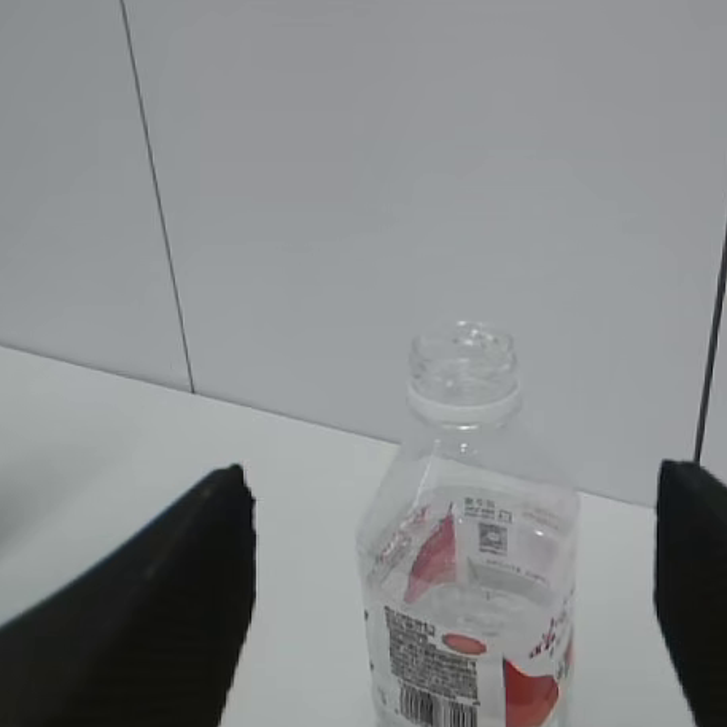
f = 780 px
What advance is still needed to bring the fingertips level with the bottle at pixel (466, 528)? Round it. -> Approx. 8 centimetres.
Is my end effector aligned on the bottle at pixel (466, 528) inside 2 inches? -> No
